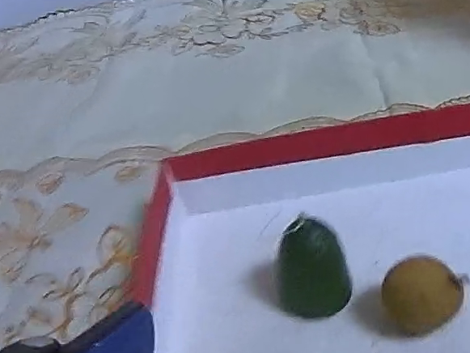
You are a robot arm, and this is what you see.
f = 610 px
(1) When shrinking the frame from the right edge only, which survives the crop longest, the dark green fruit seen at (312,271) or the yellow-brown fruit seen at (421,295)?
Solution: the dark green fruit
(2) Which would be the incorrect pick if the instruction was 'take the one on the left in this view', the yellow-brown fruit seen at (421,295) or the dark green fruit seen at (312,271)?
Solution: the yellow-brown fruit
